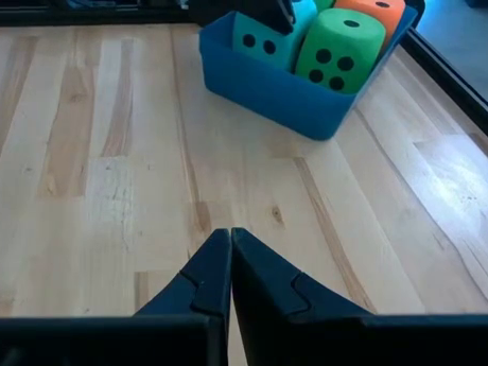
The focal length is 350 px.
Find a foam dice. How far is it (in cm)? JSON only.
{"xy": [346, 33], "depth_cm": 36.5}
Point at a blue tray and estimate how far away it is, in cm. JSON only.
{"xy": [296, 102], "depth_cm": 35.3}
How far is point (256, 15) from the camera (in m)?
0.354
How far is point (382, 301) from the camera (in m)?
0.265
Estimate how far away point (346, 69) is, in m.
0.375
